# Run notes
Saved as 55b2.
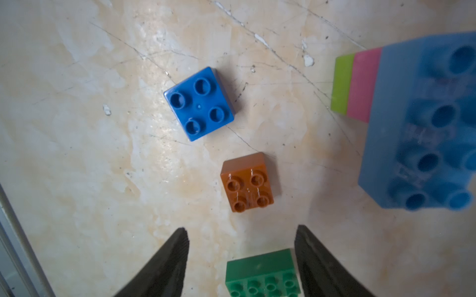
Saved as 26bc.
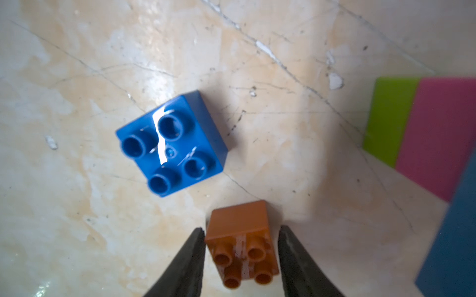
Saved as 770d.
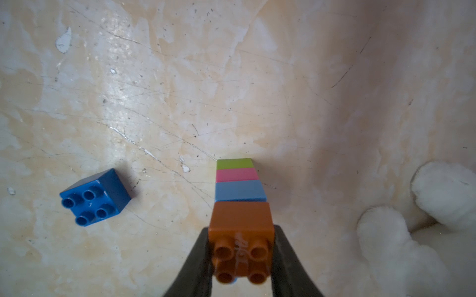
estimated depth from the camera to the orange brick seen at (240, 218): 85 millimeters
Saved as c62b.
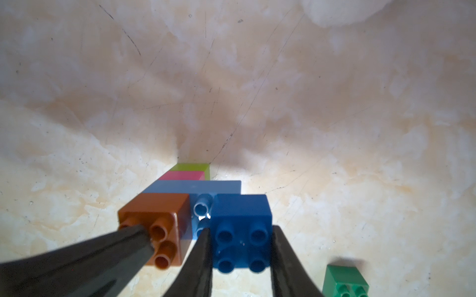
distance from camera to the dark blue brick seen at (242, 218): 81 millimeters
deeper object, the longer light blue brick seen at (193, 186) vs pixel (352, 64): Pixel (352, 64)
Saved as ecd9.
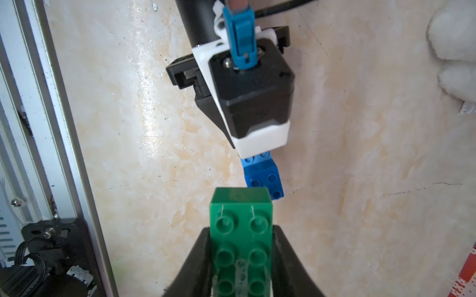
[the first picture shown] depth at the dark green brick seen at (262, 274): 146 millimeters
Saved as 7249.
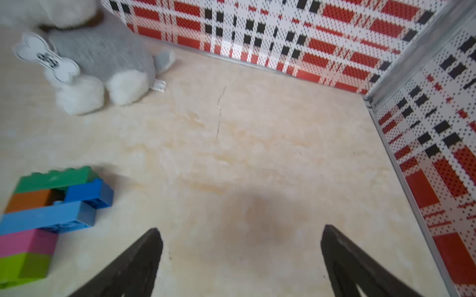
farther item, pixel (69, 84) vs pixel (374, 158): Pixel (374, 158)
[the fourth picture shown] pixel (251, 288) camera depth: 185 millimeters
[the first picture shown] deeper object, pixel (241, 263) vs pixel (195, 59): Pixel (241, 263)
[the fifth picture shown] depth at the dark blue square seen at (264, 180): 157 millimeters
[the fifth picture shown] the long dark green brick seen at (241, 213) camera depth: 83 millimeters
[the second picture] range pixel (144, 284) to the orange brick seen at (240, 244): 101 millimeters
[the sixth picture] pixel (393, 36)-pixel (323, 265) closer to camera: Pixel (323, 265)
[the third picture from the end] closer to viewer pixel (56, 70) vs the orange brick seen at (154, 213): The orange brick seen at (154, 213)
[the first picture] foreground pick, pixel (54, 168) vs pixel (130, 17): Pixel (130, 17)
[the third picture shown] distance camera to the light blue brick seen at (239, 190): 108 millimeters
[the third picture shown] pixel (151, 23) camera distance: 119 millimeters
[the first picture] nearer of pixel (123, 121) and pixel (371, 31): Pixel (371, 31)
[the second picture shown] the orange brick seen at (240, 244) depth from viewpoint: 80 millimeters
